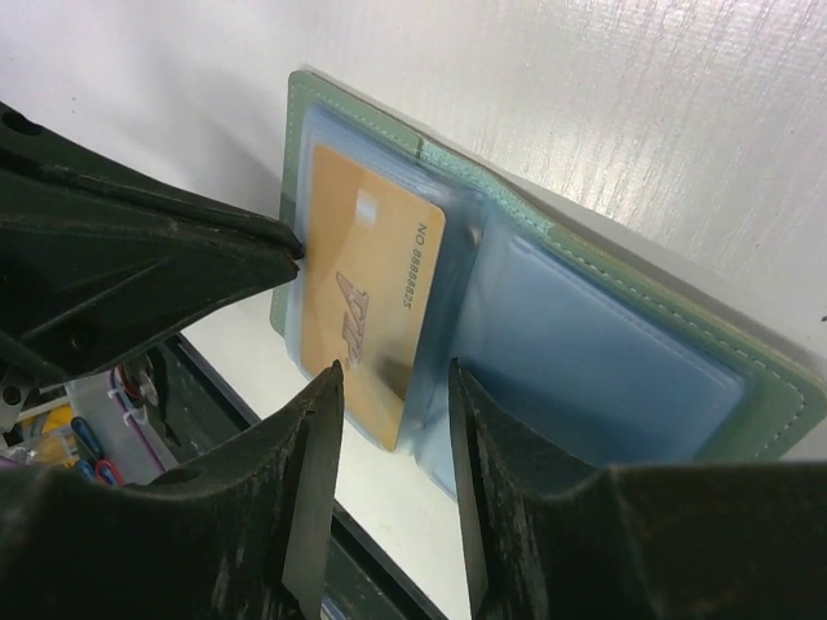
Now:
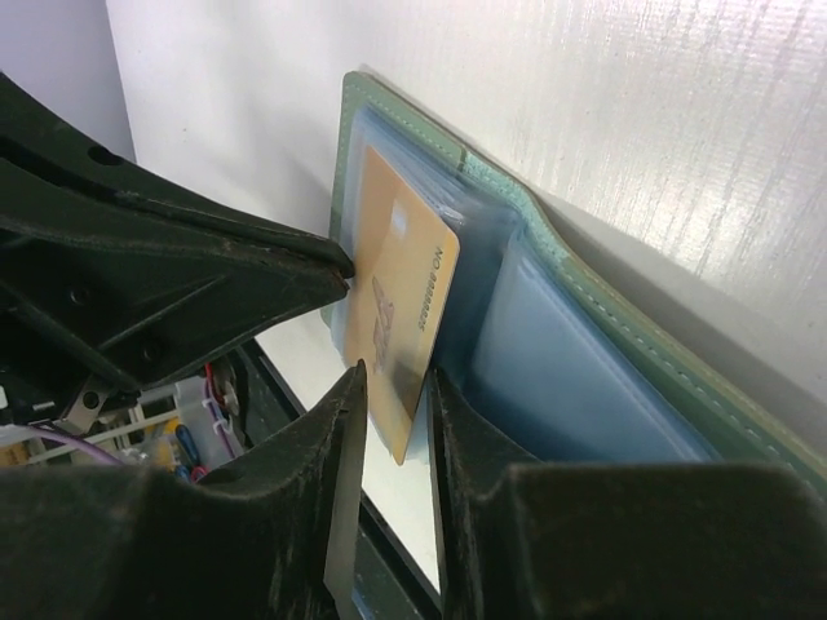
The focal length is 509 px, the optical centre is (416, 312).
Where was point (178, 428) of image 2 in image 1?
[75, 420]
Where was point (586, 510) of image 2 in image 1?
on the gripper
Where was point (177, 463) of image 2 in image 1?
[75, 457]
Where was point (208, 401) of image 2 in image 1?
[115, 391]
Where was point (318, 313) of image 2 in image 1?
[256, 302]
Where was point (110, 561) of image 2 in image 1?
on the gripper
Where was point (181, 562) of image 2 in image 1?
on the gripper
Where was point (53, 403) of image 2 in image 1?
out of view
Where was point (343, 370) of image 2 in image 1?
[286, 358]
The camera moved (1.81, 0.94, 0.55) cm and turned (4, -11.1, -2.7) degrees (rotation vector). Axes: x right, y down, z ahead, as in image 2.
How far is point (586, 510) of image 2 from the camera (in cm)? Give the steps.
In image 1: it moves with the camera, so can't triangulate
Depth by eye ≈ 3.2 cm
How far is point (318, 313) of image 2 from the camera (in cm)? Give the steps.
In image 1: (256, 302)
Lens distortion: small
With the camera's turn undone = (256, 302) rotated by (-4, 11.1, 2.7) degrees = (359, 332)
Parallax in x = 359 - 318 = 41 px
Pixels from centre = 359 - 416 = -57 px
Depth = (focal length * move right - pixels from centre * move ahead) / parallax = (509 * 1.81 - (-57) * 0.55) / 41 = (921.29 - (-31.35)) / 41 = 952.64 / 41 = 23.2 cm
